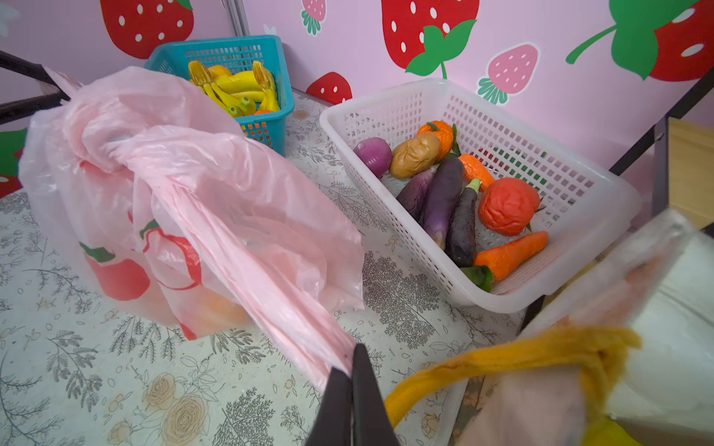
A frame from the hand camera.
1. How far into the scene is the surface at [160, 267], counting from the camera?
16.4 centimetres.
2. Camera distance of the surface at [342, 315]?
30.3 centimetres.
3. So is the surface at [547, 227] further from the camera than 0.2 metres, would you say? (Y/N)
Y.
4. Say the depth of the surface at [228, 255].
9.7 centimetres.
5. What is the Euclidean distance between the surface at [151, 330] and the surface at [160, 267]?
19.2 centimetres.
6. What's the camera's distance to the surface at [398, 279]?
33.3 centimetres.
